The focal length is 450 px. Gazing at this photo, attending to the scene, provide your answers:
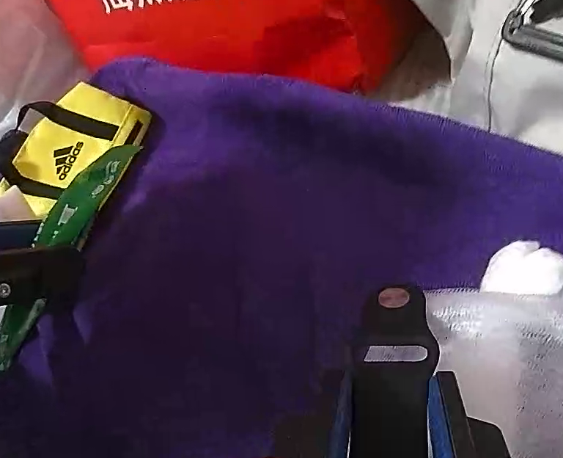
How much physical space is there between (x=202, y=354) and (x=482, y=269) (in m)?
0.116

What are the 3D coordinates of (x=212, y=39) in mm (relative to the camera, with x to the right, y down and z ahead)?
(-43, -105, 235)

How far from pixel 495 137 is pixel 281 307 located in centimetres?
11.0

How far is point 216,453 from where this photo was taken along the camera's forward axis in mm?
152

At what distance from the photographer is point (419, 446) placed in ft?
0.340

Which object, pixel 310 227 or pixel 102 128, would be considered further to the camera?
pixel 102 128

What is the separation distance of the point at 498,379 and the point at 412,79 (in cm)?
18.9

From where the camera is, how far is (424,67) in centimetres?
25.3

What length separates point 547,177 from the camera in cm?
14.9

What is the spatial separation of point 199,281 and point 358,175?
0.086 metres

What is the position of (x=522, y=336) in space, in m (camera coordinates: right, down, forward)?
(0.073, 0.033, 0.122)

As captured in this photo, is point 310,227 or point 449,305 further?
point 310,227

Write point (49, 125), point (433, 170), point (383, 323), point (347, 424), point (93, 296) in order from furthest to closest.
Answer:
point (49, 125) > point (93, 296) > point (433, 170) > point (383, 323) > point (347, 424)

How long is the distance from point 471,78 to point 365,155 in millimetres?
59

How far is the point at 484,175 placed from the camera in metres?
0.166

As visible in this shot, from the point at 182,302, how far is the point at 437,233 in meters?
0.113

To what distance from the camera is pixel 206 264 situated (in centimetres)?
20.3

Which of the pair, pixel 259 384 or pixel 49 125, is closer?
pixel 259 384

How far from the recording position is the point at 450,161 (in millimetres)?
175

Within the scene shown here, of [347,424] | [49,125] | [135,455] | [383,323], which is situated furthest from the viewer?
[49,125]

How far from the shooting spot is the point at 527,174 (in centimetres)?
15.4

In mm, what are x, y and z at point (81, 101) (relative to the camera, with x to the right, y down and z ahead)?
(-131, -81, 260)

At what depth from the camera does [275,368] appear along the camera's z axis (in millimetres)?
165
